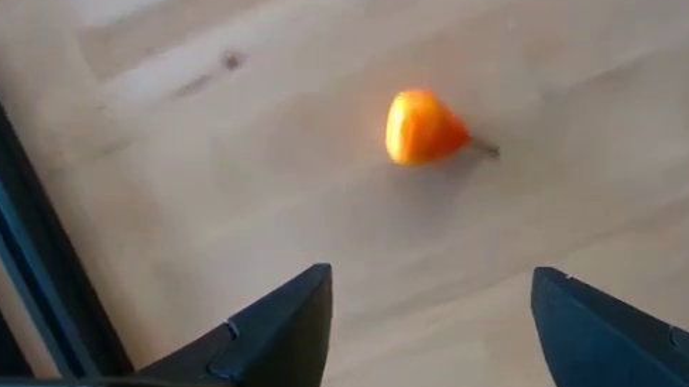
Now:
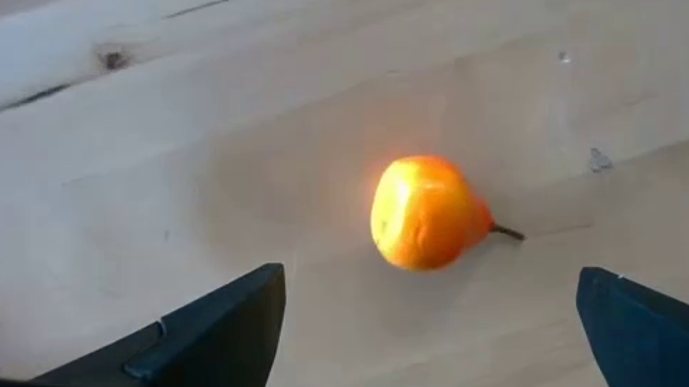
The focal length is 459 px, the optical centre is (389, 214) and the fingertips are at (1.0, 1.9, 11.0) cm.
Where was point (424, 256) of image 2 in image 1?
[415, 150]
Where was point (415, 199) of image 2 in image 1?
[406, 114]
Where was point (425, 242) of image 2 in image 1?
[414, 141]
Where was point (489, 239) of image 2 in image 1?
[472, 151]
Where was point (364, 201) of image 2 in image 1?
[381, 128]
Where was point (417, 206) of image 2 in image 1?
[407, 118]
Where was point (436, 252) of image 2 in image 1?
[423, 147]
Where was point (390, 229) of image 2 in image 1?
[394, 138]
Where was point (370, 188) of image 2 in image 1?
[384, 118]
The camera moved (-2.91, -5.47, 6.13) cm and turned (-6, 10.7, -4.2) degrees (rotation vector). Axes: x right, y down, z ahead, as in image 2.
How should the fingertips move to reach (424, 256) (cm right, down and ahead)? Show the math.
In image 1: (415, 150)
Lens distortion: small
Corrected for the turn = (415, 150) rotated by (6, -10.7, 4.2) degrees = (335, 98)
Parallax in y = 98 − 256 = -158 px
Pixels from centre = 98 − 214 = -116 px
Depth = (focal length × move down − pixels from centre × move ahead) ÷ parallax = (459 × (-5.47) − (-116) × 6.13) ÷ (-158) = (-2510.73 − (-711.08)) ÷ (-158) = -1799.65 ÷ (-158) = 11.4 cm
Right of the camera = (x − centre x) × depth ÷ focal length = (424 − 389) × 11.4 ÷ 459 = 0.9 cm
Down from the camera = (y − centre y) × depth ÷ focal length = (256 − 214) × 11.4 ÷ 459 = 1.0 cm
From the fingertips = (right, down, depth) − fingertips = (0.9, 1.0, 11.4) − (1.0, 1.9, 11.0) = (-0.1, -0.9, 0.4) cm
Between the fingers? maybe
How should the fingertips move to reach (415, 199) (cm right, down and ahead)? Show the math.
In image 1: (406, 114)
Lens distortion: small
Corrected for the turn = (406, 114) rotated by (6, -10.7, 4.2) degrees = (328, 59)
Parallax in y = 59 − 199 = -140 px
Pixels from centre = 59 − 214 = -155 px
Depth = (focal length × move down − pixels from centre × move ahead) ÷ parallax = (459 × (-5.47) − (-155) × 6.13) ÷ (-140) = (-2510.73 − (-950.15)) ÷ (-140) = -1560.58 ÷ (-140) = 11.1 cm
Right of the camera = (x − centre x) × depth ÷ focal length = (415 − 389) × 11.1 ÷ 459 = 0.6 cm
Down from the camera = (y − centre y) × depth ÷ focal length = (199 − 214) × 11.1 ÷ 459 = -0.4 cm
From the fingertips = (right, down, depth) − fingertips = (0.6, -0.4, 11.1) − (1.0, 1.9, 11.0) = (-0.4, -2.3, 0.1) cm
Between the fingers? no
